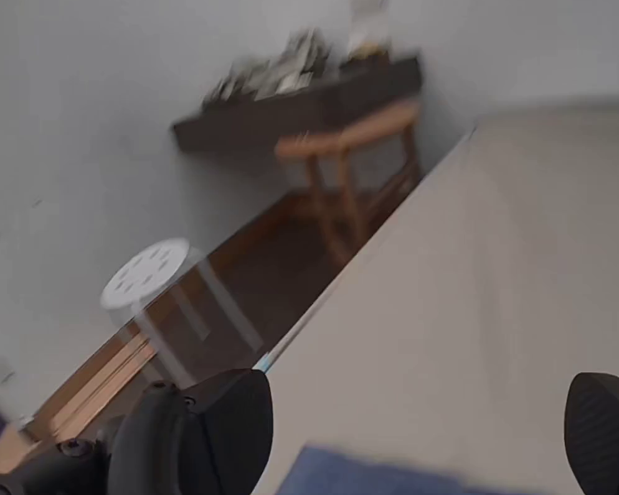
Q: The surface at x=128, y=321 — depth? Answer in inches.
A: Depth: 59.4 in.
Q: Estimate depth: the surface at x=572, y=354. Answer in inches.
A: About 12.2 in from the camera.
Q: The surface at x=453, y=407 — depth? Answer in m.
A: 0.333 m, roughly.
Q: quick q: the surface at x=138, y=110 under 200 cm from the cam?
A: Yes
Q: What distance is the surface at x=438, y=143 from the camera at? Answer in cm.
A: The camera is 139.1 cm from the surface at x=438, y=143.
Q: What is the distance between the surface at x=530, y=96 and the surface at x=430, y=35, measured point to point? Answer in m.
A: Roughly 0.454 m.
